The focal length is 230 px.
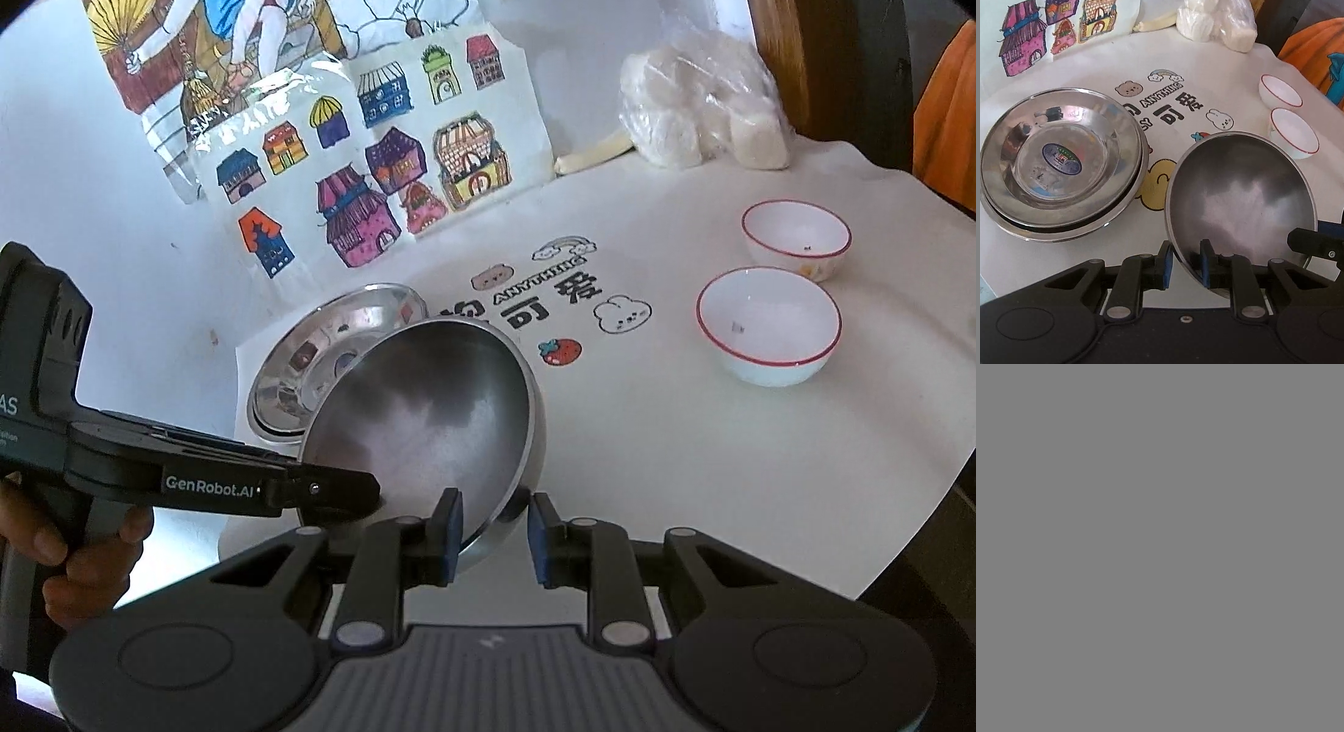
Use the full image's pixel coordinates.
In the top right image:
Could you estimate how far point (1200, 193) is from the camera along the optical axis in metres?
0.16

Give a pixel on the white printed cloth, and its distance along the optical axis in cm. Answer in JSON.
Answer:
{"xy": [1092, 68], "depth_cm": 30.7}

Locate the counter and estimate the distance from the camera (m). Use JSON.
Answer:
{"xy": [1245, 71], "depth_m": 0.415}

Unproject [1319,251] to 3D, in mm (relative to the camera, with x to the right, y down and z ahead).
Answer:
(110, 49, 129)

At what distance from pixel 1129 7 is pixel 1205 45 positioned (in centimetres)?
19.5

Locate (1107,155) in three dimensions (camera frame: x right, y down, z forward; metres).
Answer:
(-0.052, -0.025, 0.216)

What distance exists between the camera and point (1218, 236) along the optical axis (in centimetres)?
16.0

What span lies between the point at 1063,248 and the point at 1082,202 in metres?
0.04

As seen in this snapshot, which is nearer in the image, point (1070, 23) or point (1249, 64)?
point (1070, 23)

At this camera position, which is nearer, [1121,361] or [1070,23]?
[1121,361]

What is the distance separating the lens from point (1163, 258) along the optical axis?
0.11 meters

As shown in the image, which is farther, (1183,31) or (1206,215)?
(1183,31)

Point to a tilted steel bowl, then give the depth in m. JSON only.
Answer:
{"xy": [1241, 194], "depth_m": 0.172}

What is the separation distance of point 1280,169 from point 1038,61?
35.7 cm

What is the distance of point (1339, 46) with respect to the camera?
0.52m

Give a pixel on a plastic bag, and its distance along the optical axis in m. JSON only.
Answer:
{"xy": [1214, 16], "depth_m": 0.396}

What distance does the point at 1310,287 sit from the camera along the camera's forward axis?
66mm

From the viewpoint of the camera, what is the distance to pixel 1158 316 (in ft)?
0.18

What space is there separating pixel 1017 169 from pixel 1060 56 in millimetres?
227

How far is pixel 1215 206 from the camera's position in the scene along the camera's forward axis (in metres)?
0.17

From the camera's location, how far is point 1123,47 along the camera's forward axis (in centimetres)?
35.7
